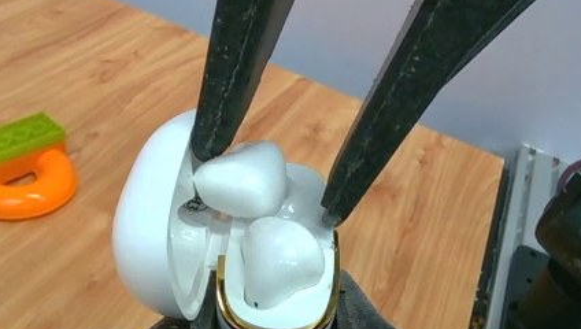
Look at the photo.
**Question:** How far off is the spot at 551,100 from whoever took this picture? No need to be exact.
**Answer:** approximately 0.69 m

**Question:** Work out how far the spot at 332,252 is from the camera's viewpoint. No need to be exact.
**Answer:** approximately 0.11 m

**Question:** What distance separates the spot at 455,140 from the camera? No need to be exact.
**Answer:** approximately 0.70 m

